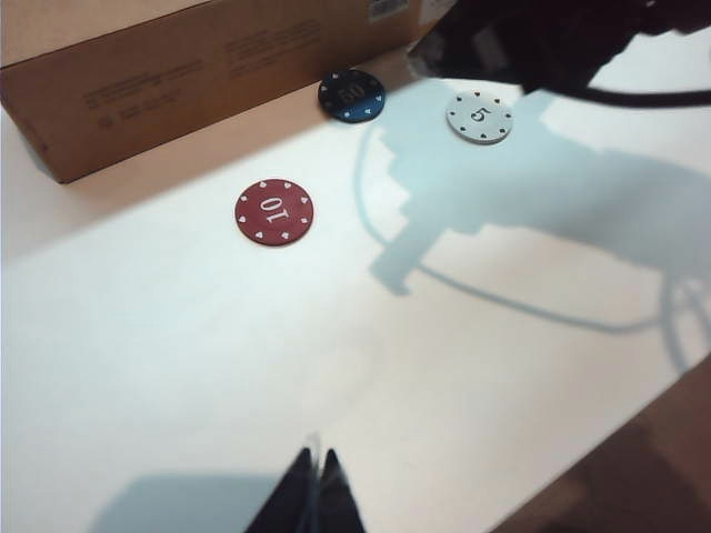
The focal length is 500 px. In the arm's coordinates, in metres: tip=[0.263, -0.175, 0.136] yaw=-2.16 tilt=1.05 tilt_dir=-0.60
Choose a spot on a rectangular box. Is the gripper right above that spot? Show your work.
Rectangular box: pixel (146, 57)
Where the gripper would land: (330, 523)
Error right in the picture: about -0.089 m
Error up in the picture: about 0.178 m
Picture right, in the arm's axes = (cos(yaw), sin(yaw)) = (cos(-2.16), sin(-2.16)) = (-0.556, -0.831)
Picture up, in the arm's axes = (-sin(yaw), cos(yaw)) = (0.831, -0.556)
Move = error right * picture right + error up * picture up = -0.089 * (-0.556, -0.831) + 0.178 * (0.831, -0.556) = (0.197, -0.025) m
Goal = tip + move = (0.263, -0.175) + (0.197, -0.025) = (0.460, -0.200) m
Length of the move = sqrt(0.197^2 + (-0.025)^2) = 0.199 m
Lined up (within 0.02 m)? 0.199 >= 0.02, so no
